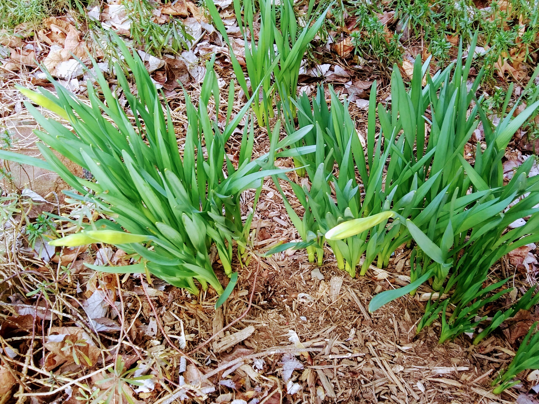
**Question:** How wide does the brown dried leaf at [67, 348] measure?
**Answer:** About 4.1 centimeters across.

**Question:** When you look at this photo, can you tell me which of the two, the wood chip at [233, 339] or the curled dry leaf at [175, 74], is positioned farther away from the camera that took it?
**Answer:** The curled dry leaf, I'd say.

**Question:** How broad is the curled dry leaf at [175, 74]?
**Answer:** It measures about 4.2 centimeters.

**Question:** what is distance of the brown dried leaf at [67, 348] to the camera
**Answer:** 56.8 centimeters, roughly.

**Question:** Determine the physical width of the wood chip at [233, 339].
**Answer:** About 1.4 centimeters, judging by the image.

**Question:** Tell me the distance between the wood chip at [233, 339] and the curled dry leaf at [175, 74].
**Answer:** It's about 52.7 centimeters.

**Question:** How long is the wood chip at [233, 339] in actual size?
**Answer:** around 5.1 centimeters

